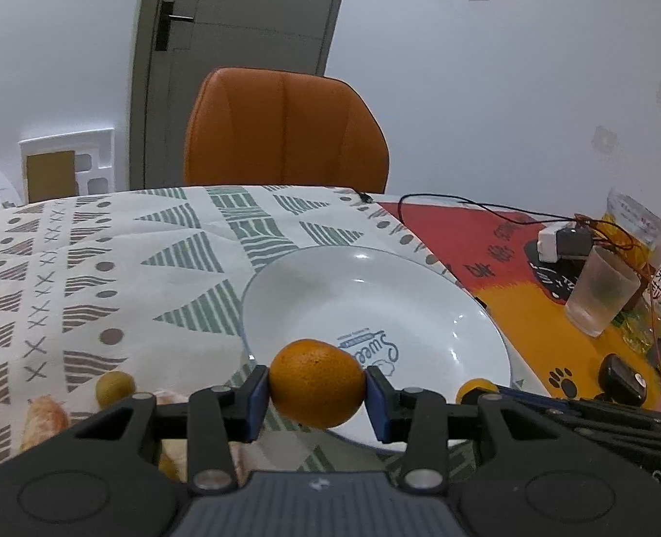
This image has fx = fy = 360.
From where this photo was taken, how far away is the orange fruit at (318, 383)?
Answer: 12.3 centimetres from the camera.
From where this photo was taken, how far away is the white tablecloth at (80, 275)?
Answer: 26.5 centimetres from the camera.
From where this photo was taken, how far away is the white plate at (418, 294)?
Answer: 32.3 centimetres from the camera.
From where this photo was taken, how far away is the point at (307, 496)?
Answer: 5.2 centimetres from the camera.
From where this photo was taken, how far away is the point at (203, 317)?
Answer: 26.5 centimetres from the camera.
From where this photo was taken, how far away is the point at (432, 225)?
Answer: 54.3 centimetres from the camera.
